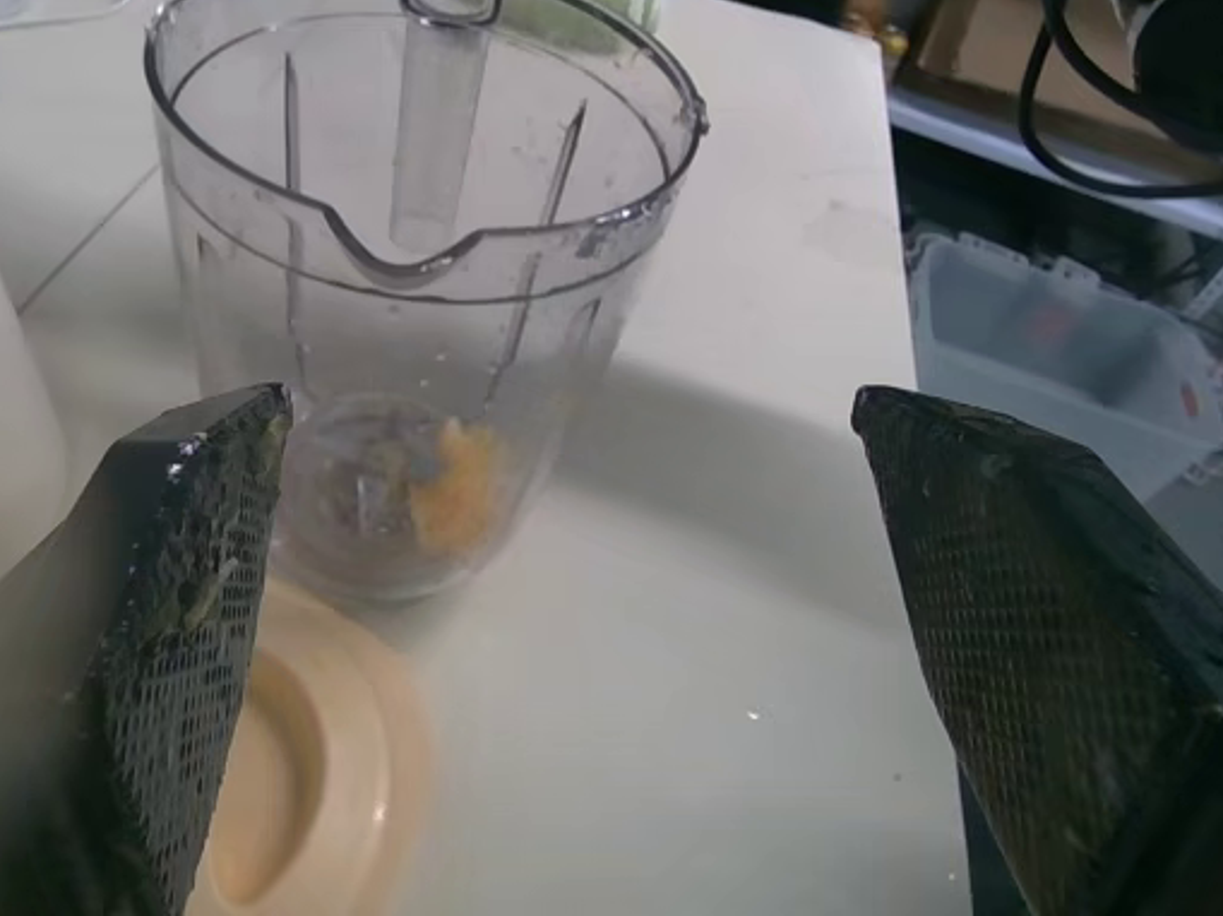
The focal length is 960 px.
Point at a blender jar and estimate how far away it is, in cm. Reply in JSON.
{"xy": [426, 152], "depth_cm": 29.5}
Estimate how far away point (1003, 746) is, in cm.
7.3
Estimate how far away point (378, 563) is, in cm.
27.9
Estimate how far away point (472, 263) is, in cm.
18.1
